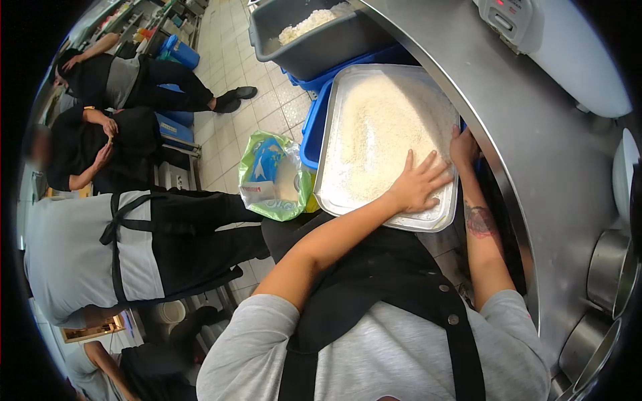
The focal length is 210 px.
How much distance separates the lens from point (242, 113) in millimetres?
1403

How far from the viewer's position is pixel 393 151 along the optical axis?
0.48m

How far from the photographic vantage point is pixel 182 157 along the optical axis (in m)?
1.36

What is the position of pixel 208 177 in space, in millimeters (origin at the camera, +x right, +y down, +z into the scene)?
(-1007, -272, 1449)

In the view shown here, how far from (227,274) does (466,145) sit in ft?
2.99

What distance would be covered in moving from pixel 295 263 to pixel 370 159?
13.44 inches

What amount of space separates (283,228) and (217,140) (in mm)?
1343

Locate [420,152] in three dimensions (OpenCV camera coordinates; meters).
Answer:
(0.216, -0.140, 0.455)

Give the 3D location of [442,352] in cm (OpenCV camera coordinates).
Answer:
(10.9, 14.0, 14.6)

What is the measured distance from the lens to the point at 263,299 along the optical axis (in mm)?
223

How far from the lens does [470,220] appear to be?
0.34m

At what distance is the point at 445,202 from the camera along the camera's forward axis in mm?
448

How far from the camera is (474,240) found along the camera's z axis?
0.32 m

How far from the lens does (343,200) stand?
0.52 metres

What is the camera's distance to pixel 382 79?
0.48 metres

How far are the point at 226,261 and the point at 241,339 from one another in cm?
66.2

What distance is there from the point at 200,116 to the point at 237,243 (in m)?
1.60

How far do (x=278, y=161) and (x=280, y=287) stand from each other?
0.79 metres
